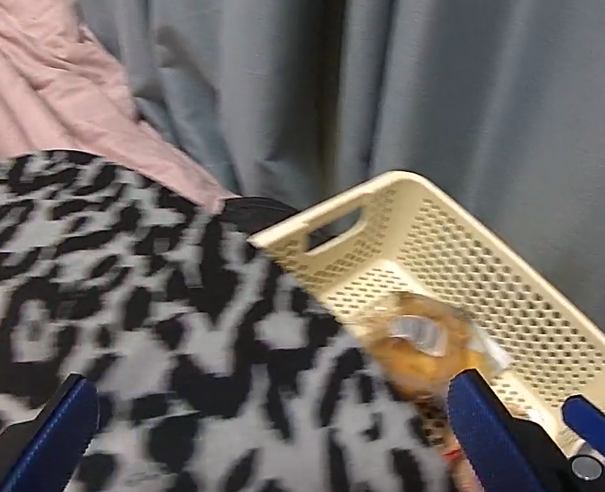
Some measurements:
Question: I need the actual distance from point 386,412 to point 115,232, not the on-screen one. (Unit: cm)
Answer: 18 centimeters

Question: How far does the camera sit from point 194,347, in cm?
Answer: 21 centimeters

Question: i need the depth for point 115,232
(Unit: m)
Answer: 0.25 meters

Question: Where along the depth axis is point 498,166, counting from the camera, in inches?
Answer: 16 inches

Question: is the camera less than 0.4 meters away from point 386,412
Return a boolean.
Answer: true

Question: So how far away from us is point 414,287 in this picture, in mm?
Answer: 439 millimeters

